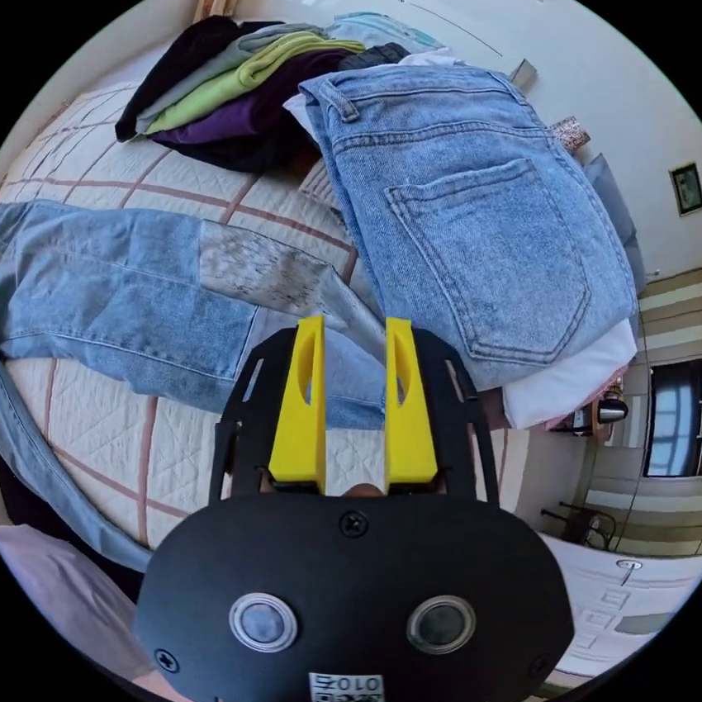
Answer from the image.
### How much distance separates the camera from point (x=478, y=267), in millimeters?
About 145 millimeters.

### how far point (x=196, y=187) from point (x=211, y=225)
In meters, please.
About 0.108 meters.

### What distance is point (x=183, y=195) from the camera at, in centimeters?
About 22.8 centimeters.

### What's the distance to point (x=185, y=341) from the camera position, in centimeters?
About 21.3 centimeters.

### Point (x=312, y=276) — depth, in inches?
About 9.6 inches.

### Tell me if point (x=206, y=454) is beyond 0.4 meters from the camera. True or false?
False.

